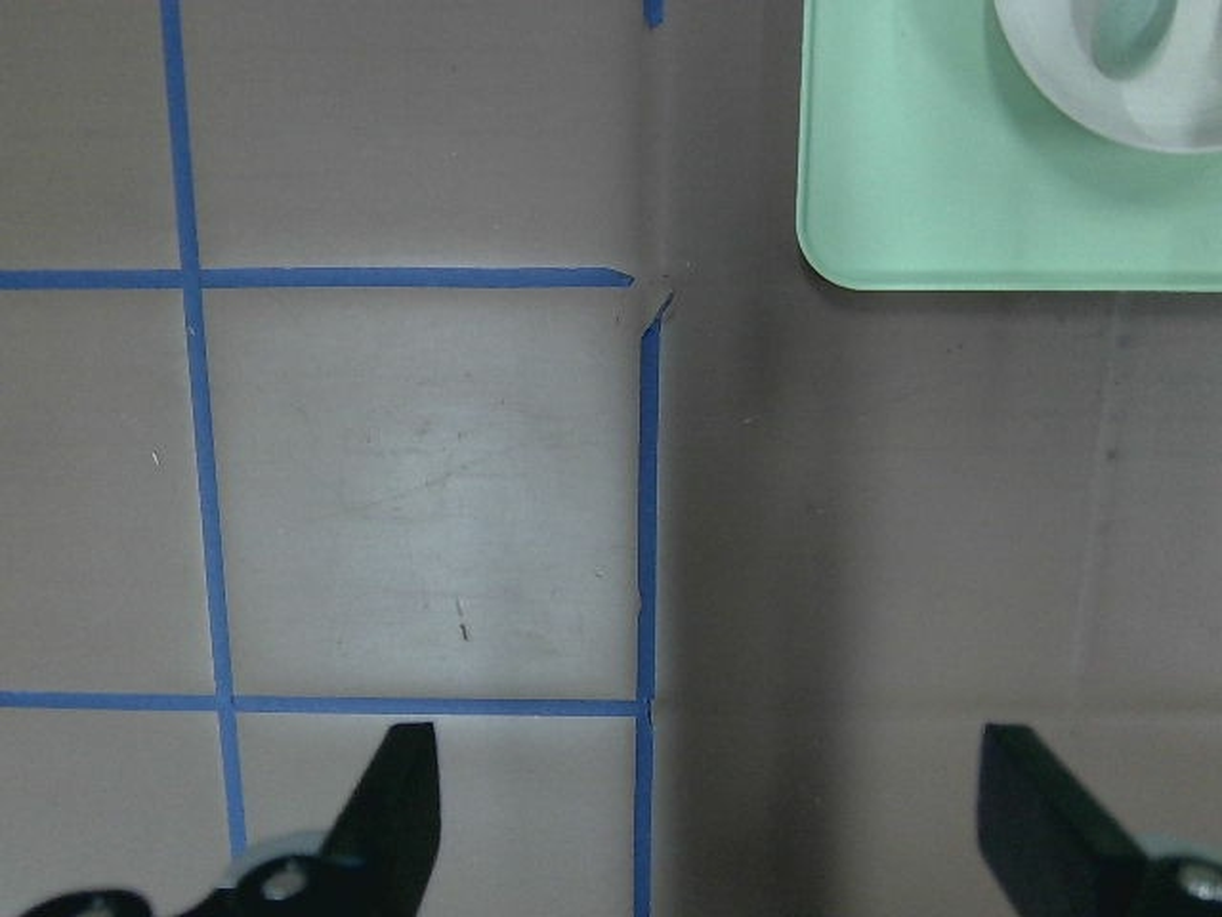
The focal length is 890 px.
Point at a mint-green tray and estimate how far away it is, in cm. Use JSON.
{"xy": [944, 176], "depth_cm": 45.2}
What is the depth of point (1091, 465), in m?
0.481
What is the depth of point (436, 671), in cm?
50.8
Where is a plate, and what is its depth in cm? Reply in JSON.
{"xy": [1165, 106], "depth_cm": 44.4}
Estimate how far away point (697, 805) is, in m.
0.521
